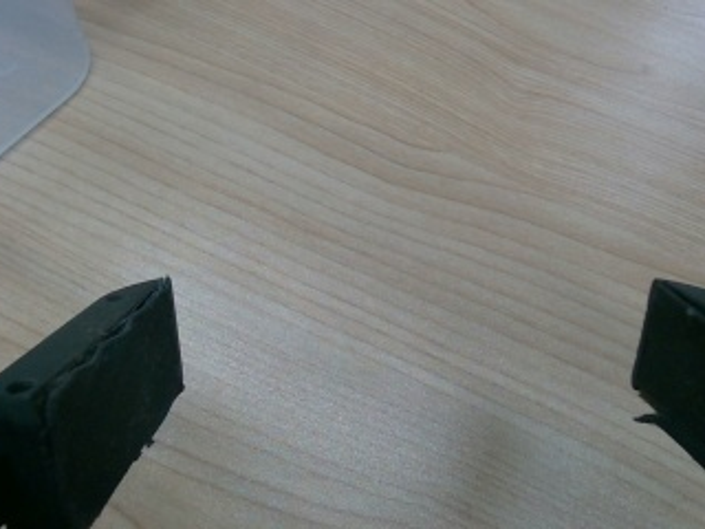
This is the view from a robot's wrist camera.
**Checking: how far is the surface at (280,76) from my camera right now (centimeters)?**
17.4

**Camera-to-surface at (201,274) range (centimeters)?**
13.2

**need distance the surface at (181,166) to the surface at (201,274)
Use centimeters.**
3.9

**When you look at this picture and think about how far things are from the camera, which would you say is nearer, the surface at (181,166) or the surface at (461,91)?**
surface at (181,166)

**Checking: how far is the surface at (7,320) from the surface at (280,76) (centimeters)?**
11.5

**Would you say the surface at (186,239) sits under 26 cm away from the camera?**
yep

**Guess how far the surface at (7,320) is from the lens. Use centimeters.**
12.0

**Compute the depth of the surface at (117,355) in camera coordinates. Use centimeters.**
7.0

